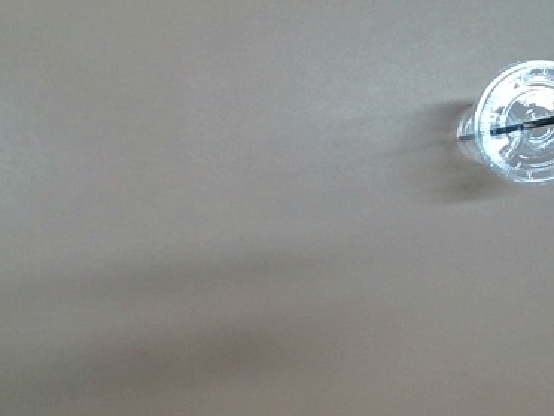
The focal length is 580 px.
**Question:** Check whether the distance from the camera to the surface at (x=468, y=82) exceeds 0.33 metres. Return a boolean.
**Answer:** True

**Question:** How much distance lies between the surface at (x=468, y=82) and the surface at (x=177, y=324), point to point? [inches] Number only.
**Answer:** 15.7

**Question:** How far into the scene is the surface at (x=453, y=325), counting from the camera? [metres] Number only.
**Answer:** 0.611

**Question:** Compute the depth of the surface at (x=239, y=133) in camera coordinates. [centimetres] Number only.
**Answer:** 61.4

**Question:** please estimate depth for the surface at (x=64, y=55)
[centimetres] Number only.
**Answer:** 62.2

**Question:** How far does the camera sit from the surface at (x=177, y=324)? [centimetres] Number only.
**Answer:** 63.3

